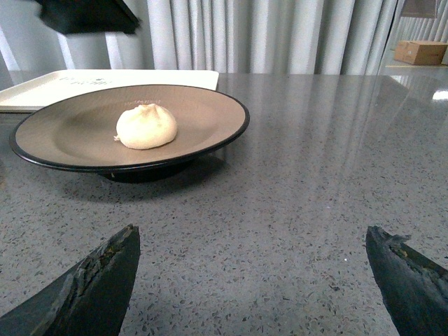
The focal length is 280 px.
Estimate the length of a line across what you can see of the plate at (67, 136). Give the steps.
Real size ≈ 21.4 cm
Edge pixels: (13, 150), (246, 107)
Apparent size = √((246 − 13)² + (150 − 107)²) = 237 px
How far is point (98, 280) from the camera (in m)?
0.07
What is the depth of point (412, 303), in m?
0.08
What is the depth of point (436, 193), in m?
0.25
